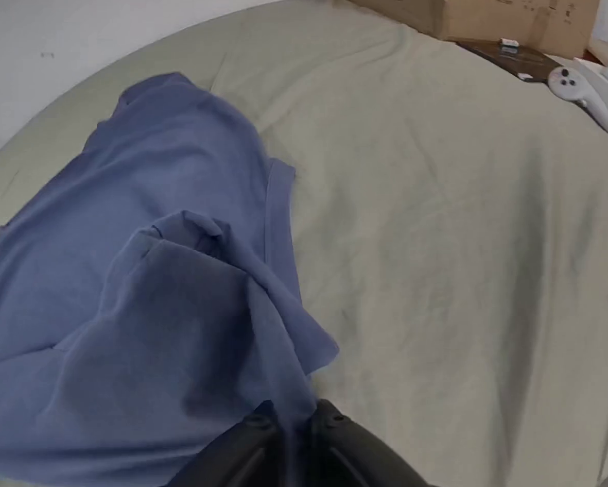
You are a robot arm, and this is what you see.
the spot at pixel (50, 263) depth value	23.0 centimeters
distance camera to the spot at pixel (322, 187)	23.0 centimeters
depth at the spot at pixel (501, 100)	29.2 centimeters
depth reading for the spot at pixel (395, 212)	20.9 centimeters
